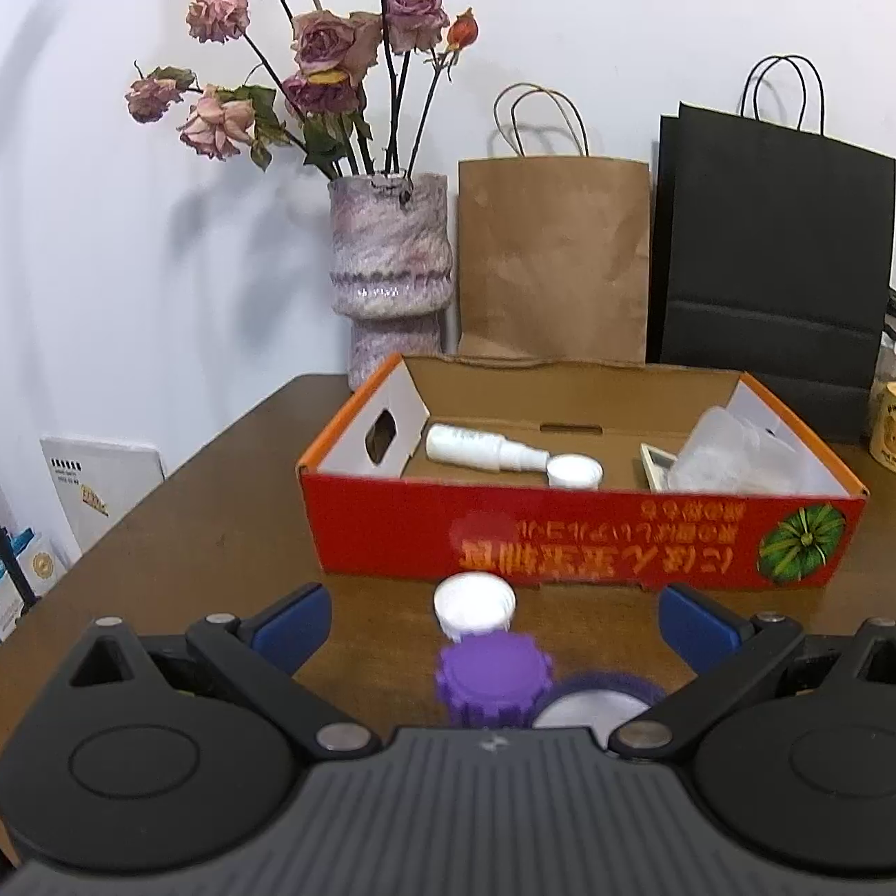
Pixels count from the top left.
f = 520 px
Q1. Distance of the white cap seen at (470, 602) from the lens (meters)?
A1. 0.257

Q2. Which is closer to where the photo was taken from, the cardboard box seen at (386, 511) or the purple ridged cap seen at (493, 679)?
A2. purple ridged cap

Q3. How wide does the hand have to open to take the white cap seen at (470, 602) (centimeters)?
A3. 4.2

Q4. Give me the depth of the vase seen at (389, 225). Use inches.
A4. 17.8

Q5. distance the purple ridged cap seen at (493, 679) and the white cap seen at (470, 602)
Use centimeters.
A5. 5.3

